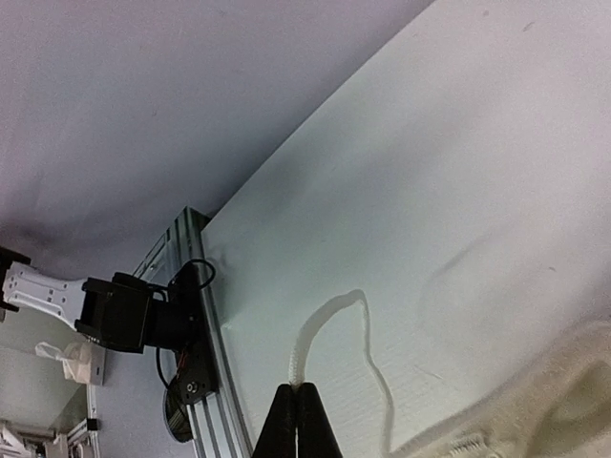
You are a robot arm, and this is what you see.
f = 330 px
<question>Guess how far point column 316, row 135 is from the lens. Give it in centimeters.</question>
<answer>41.4</answer>
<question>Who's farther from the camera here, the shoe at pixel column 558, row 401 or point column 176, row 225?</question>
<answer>point column 176, row 225</answer>
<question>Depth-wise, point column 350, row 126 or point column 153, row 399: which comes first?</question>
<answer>point column 350, row 126</answer>
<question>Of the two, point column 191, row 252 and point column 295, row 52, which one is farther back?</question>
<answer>point column 191, row 252</answer>
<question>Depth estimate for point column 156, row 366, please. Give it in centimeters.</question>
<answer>46.0</answer>
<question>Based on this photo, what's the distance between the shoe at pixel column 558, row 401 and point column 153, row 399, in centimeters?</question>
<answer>51.8</answer>
